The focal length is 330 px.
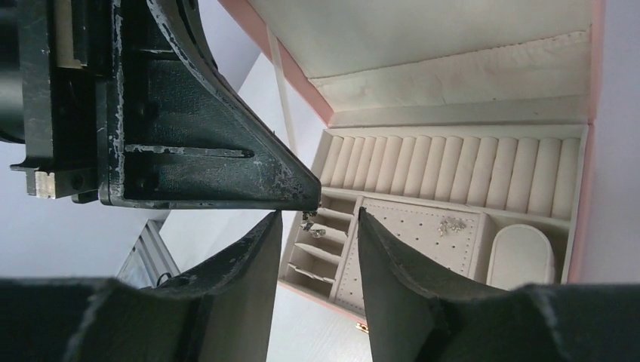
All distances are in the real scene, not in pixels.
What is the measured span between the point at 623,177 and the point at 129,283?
0.793 m

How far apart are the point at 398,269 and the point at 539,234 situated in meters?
0.159

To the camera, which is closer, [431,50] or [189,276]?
[189,276]

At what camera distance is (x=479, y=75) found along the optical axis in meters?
0.230

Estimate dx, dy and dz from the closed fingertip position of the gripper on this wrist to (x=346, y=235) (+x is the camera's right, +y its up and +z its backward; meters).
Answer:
(0.023, -0.032, -0.144)

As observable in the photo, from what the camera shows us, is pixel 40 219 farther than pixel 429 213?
Yes

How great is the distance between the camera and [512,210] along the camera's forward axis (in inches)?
8.79

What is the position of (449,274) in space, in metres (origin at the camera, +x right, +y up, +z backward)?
(0.032, -0.024, -0.082)

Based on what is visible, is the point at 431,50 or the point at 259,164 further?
the point at 431,50

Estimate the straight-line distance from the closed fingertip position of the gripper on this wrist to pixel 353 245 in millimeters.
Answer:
146

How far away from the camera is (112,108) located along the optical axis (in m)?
0.120

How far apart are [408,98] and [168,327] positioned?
274 millimetres

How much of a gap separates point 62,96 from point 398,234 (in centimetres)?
23.0

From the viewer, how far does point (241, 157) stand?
13.8 centimetres

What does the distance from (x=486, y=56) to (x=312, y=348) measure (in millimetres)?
333

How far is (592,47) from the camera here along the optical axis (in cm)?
17.2

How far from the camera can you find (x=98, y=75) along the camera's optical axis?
4.58 inches

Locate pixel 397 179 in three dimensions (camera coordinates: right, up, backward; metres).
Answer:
(0.066, 0.002, -0.290)

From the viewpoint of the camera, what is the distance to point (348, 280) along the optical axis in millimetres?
278

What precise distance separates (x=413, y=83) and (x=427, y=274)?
0.700 feet

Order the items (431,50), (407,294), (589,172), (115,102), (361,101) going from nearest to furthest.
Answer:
(407,294) → (115,102) → (589,172) → (431,50) → (361,101)

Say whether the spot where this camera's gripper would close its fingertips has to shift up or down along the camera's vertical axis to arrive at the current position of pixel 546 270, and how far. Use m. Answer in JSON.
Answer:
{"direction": "down", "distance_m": 0.035}

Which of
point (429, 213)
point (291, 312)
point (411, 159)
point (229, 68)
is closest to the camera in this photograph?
point (429, 213)

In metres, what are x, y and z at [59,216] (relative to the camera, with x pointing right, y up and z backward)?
(-0.497, -0.066, -0.607)

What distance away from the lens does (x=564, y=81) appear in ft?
0.678

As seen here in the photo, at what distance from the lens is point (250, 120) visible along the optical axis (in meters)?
0.136

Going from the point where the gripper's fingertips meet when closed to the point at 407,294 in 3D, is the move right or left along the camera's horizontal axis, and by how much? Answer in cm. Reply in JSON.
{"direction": "right", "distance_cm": 1.8}
